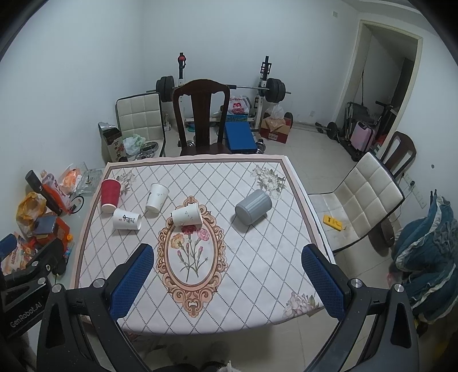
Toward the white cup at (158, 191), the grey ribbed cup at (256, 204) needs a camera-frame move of 0.325 m left, 0.041 m up and 0.022 m forward.
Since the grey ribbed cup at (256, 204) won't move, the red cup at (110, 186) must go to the right in the image to meet it.
